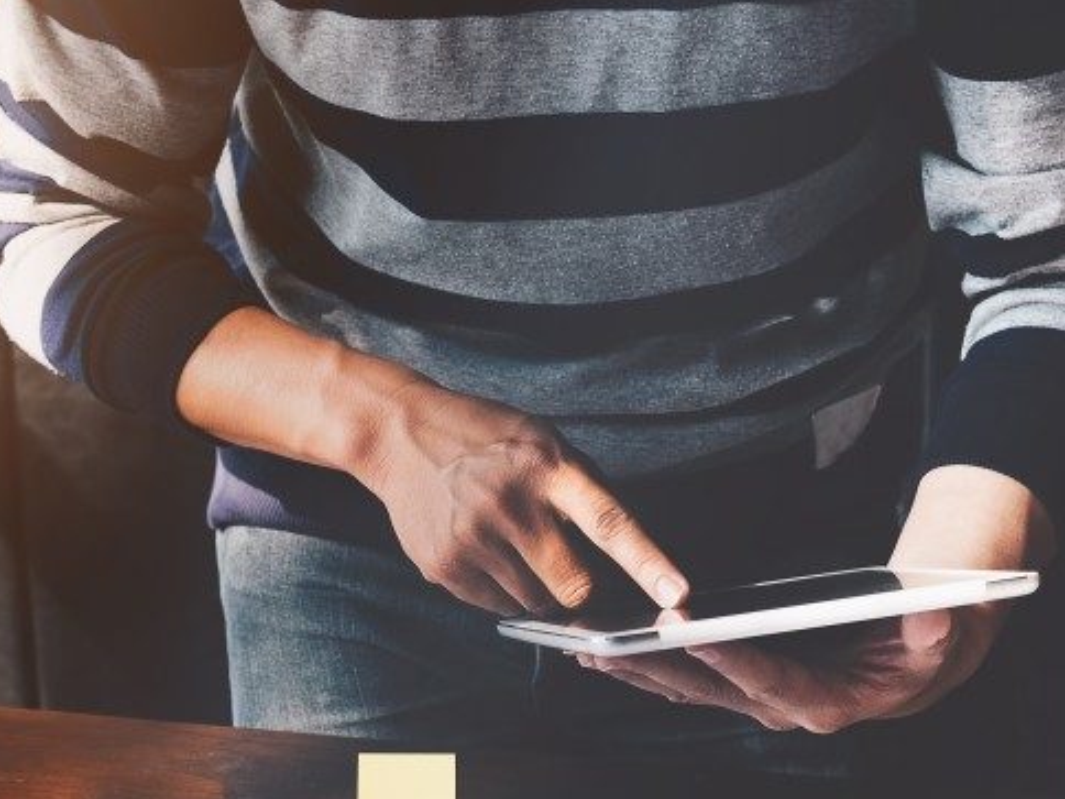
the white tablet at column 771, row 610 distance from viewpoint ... 1.63 metres
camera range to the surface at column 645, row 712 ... 1.66 metres
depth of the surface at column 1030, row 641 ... 1.69 metres
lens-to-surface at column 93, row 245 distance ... 1.72 metres
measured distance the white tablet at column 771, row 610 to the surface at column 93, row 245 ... 0.40 metres
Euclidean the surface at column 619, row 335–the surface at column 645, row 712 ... 0.18 metres
